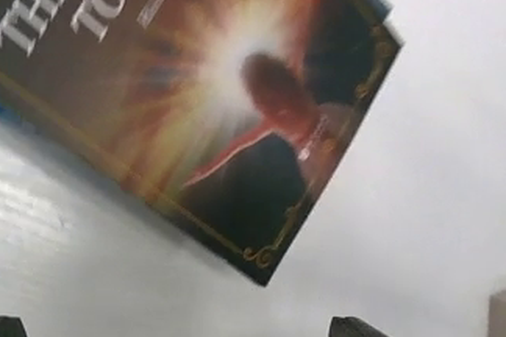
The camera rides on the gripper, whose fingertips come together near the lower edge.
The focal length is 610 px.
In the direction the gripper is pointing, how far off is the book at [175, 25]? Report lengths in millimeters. About 142 mm
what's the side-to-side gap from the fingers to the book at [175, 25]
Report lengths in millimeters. Left: 3 mm
